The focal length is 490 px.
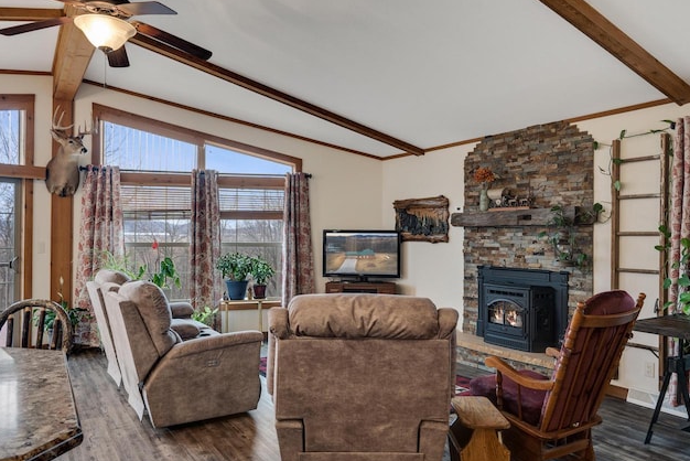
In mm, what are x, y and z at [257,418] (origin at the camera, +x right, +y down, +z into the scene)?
(-661, 1418, 3667)

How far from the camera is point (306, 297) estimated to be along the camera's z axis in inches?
87.5

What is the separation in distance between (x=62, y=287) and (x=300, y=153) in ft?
11.2

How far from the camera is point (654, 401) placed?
13.0ft

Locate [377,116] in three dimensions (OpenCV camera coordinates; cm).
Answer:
(37, -129, 551)

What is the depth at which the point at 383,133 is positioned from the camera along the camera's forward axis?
6093mm

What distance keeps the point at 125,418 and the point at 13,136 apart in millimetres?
3834

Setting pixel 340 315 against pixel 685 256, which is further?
pixel 685 256

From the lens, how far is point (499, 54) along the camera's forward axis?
366 cm

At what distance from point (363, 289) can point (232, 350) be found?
326cm

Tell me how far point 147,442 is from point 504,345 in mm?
3372

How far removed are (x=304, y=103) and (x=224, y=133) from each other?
1614mm

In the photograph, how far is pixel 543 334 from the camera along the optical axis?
467 cm

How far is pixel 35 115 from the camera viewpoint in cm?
564

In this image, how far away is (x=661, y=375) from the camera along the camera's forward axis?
12.9 ft

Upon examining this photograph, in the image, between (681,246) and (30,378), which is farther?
(681,246)

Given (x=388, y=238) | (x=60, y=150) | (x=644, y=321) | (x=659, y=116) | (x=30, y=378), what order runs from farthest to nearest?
(x=388, y=238)
(x=60, y=150)
(x=659, y=116)
(x=644, y=321)
(x=30, y=378)

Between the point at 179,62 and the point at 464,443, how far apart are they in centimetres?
426

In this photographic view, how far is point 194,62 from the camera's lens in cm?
462

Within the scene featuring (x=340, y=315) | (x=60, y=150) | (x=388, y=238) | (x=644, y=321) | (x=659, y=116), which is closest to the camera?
(x=340, y=315)

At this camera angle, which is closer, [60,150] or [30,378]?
[30,378]

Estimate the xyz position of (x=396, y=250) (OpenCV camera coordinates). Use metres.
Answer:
(0.71, 0.28, 6.69)

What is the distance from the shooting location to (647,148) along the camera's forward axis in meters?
4.10
